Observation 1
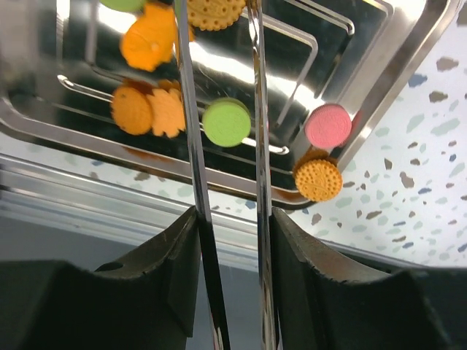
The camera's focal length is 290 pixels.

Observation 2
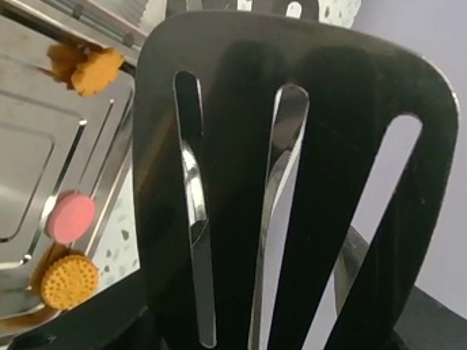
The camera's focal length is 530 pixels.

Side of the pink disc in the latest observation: left.
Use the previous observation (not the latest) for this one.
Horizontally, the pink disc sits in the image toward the right.
